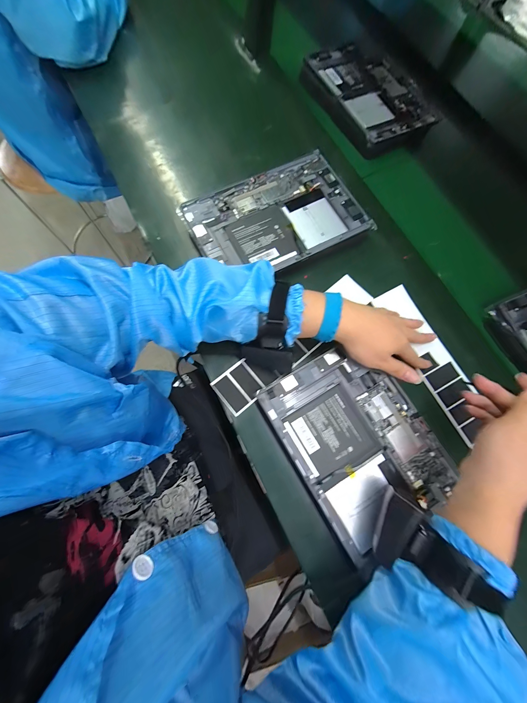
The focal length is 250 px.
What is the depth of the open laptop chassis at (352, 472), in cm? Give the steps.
Endpoints: (262, 389), (370, 561)
Physical size ≈ 26.1 cm
Apparent size = sqrt((370 - 262)^2 + (561 - 389)^2) = 203 px
Depth = focal length * physical size / apparent size = 250 * 26.1 / 203 = 32.1 cm
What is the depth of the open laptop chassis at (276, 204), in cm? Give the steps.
Endpoints: (199, 252), (350, 193)
Physical size ≈ 25.9 cm
Apparent size = sqrt((350 - 199)^2 + (252 - 193)^2) = 162 px
Depth = focal length * physical size / apparent size = 250 * 25.9 / 162 = 40.0 cm
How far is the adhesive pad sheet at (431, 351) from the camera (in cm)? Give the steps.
Endpoints: (384, 293), (477, 431)
Physical size ≈ 24.4 cm
Apparent size = sqrt((477 - 384)^2 + (431 - 293)^2) = 166 px
Depth = focal length * physical size / apparent size = 250 * 24.4 / 166 = 36.7 cm
